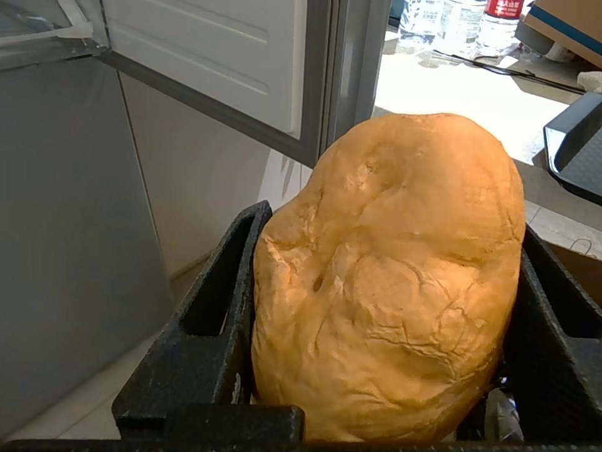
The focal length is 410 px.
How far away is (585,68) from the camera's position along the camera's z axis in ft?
1.998

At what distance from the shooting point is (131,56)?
0.550 metres

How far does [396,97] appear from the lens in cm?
51.3

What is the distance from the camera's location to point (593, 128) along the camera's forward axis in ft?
1.400

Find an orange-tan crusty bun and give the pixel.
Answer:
(390, 270)

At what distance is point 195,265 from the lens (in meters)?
1.160

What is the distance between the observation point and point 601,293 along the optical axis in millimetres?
761
